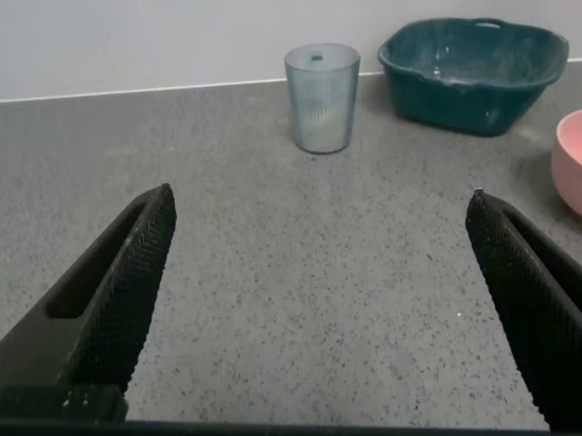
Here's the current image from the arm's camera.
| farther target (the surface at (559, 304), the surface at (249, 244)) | the surface at (249, 244) |
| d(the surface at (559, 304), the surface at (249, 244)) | 31.4 cm |
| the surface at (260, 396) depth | 26.9 cm |
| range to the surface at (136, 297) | 9.0 cm |
